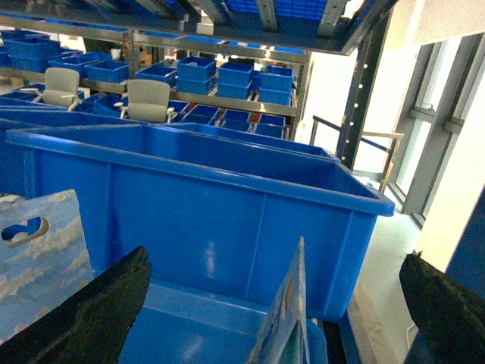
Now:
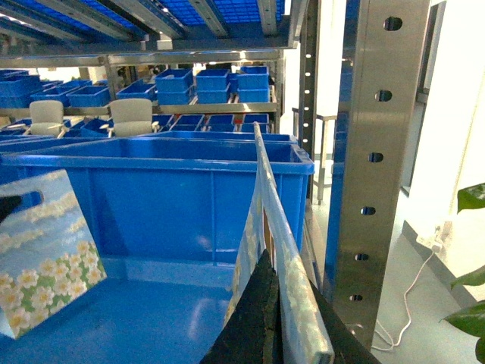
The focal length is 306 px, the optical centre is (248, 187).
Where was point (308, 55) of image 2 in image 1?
[365, 65]
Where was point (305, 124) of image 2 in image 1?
[347, 140]
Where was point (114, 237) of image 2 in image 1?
[129, 250]
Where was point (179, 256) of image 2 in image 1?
[204, 286]
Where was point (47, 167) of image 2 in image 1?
[57, 153]
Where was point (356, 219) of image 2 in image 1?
out of view
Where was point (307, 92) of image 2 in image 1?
[356, 105]
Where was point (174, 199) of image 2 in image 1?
[211, 218]
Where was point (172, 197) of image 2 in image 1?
[209, 215]
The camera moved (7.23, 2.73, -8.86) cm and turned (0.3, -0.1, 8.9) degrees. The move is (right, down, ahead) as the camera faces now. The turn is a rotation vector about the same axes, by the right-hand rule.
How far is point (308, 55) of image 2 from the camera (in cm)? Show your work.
In image 1: (365, 65)
Lens distortion: small
With the camera's turn undone = (365, 65) rotated by (-0.3, 0.1, -8.9) degrees = (345, 50)
Parallax in x = 345 - 308 = 37 px
Pixels from centre = 345 - 248 = 97 px
Depth = (focal length × move right - pixels from centre × move ahead) / parallax = (306 × 7.23 - 97 × (-8.86)) / 37 = (2212.38 - (-859.42)) / 37 = 3071.8 / 37 = 83.0 cm
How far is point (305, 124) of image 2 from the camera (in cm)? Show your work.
In image 1: (347, 140)
Lens distortion: small
With the camera's turn undone = (347, 140) rotated by (-0.3, 0.1, -8.9) degrees = (339, 127)
Parallax in x = 339 - 305 = 34 px
Pixels from centre = 339 - 248 = 91 px
Depth = (focal length × move right - pixels from centre × move ahead) / parallax = (306 × 7.23 - 91 × (-8.86)) / 34 = (2212.38 - (-806.26)) / 34 = 3018.64 / 34 = 88.8 cm
